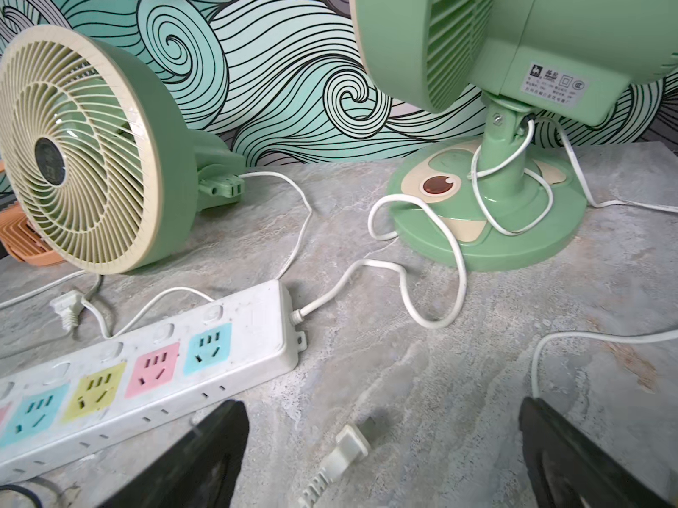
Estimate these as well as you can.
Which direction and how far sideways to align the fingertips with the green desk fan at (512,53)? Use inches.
3.8 inches to the right or so.

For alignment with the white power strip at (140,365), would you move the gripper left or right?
The answer is left.

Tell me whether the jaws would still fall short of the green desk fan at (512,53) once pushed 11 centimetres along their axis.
yes

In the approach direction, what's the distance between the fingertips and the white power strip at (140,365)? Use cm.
Something like 10.7 centimetres.

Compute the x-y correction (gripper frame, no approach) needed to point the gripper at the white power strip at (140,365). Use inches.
It's 7.8 inches to the left and 3.8 inches down.

